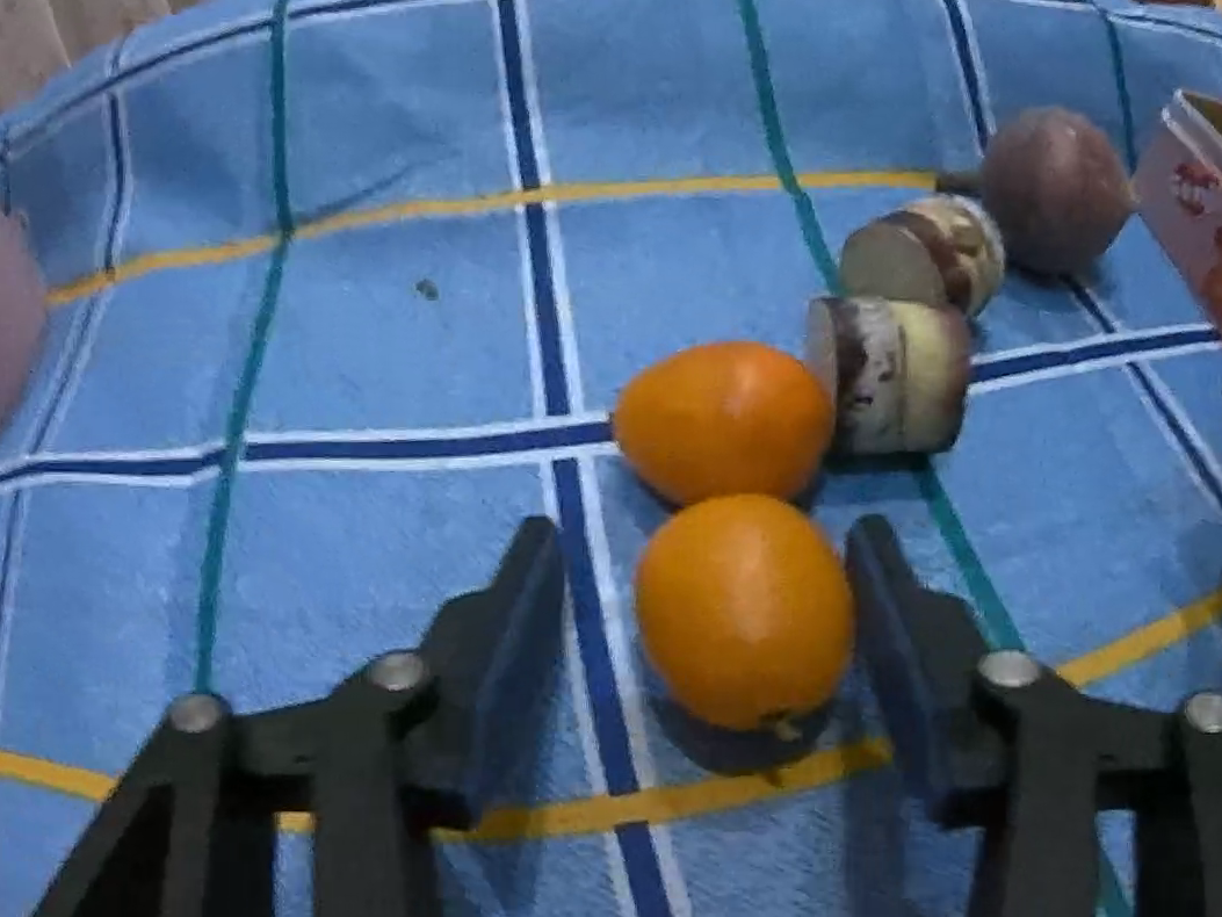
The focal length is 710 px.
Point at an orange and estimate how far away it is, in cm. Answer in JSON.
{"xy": [744, 590], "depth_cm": 10.0}
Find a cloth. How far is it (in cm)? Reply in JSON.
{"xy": [519, 156], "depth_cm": 20.1}
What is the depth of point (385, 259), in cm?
18.4
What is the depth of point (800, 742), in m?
0.112
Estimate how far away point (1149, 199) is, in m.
0.225
